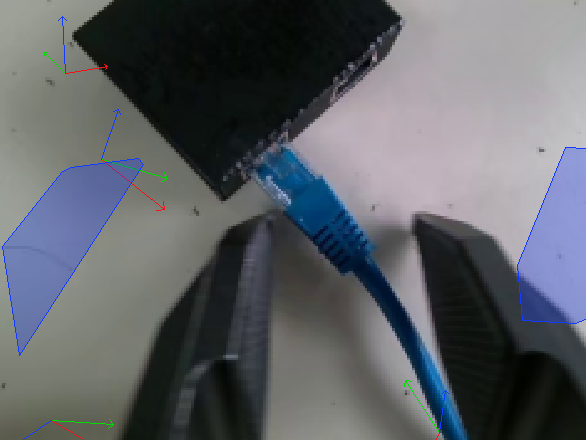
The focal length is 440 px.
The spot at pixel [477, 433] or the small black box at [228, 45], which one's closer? The spot at pixel [477, 433].
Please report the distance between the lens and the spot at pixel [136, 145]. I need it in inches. 4.0 inches.
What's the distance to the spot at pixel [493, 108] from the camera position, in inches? 4.3 inches.
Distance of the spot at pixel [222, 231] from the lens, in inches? 4.0 inches.
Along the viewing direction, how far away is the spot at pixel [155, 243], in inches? 4.0 inches.
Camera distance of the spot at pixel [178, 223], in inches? 4.0 inches.
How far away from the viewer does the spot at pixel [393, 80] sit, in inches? 4.3 inches.
